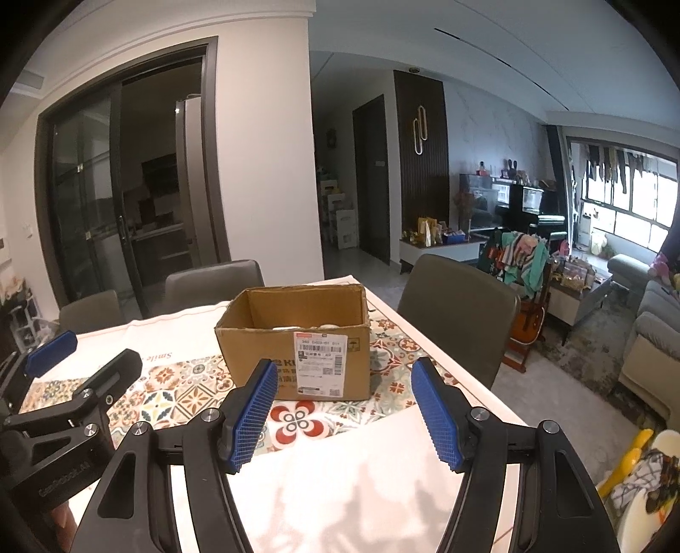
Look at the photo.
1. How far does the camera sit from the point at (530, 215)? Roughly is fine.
around 2.8 m
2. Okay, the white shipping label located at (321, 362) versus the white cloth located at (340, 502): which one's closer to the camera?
the white cloth
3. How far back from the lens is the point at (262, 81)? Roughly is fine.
around 1.1 m
